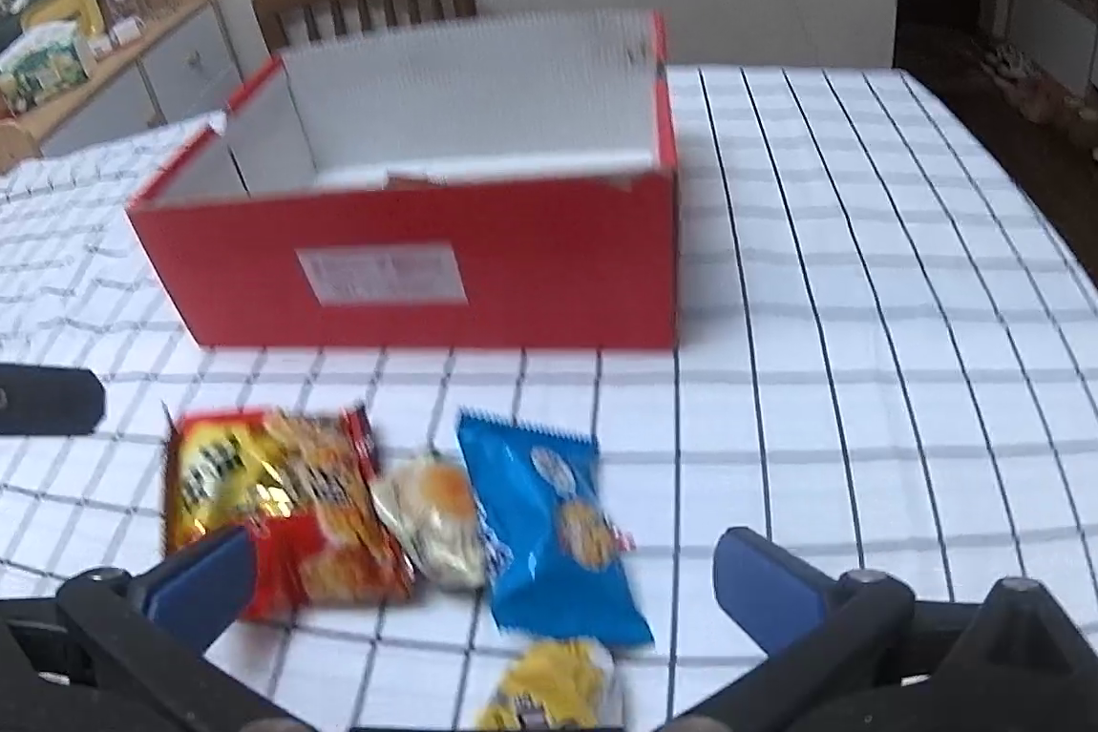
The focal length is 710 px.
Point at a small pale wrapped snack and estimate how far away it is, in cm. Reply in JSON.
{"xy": [433, 514], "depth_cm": 26.8}
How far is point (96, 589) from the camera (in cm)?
7.9
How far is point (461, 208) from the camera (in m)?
0.302
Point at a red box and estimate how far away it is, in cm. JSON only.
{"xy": [410, 281], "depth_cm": 34.3}
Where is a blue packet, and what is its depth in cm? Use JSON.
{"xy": [553, 538], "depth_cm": 23.7}
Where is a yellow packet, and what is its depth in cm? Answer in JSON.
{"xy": [553, 686], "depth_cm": 20.7}
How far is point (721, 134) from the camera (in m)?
0.500
